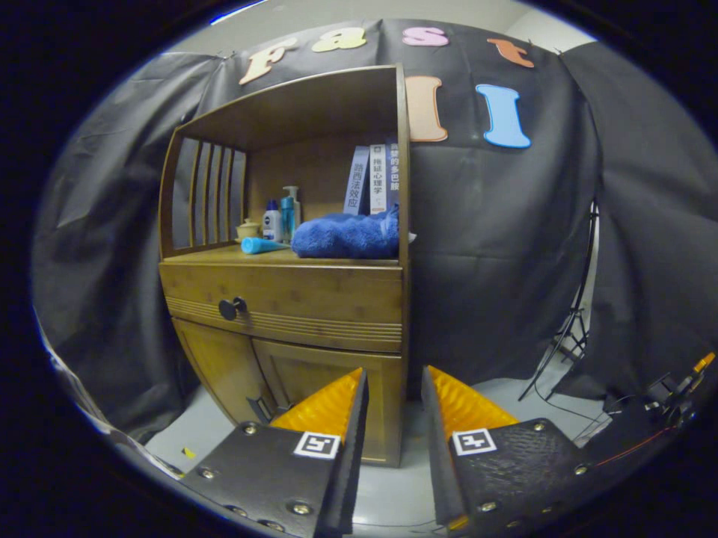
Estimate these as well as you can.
1. How much distance separates the camera from the light blue tube located at (259, 244) (inches)?
17.2 inches.
2. If I'm looking through this camera, how far away is the light stand located at (571, 329) (inches)?
30.1 inches.
3. What's the straight distance from the dark round knob located at (232, 307) over to pixel (208, 344) (inches)?
8.0 inches.
4. Which lies at a shorter distance from the camera: the folded blue towel located at (347, 236) or pixel (253, 305)?
The folded blue towel located at (347, 236).
5. What's nearer the camera in this picture, the wooden cabinet located at (285, 299) or pixel (194, 222)?
The wooden cabinet located at (285, 299).
6. Quick one: depth of the dark round knob located at (232, 307) (inches)?
13.7 inches.
7. the depth at pixel (568, 315) (inches)?
28.2 inches.
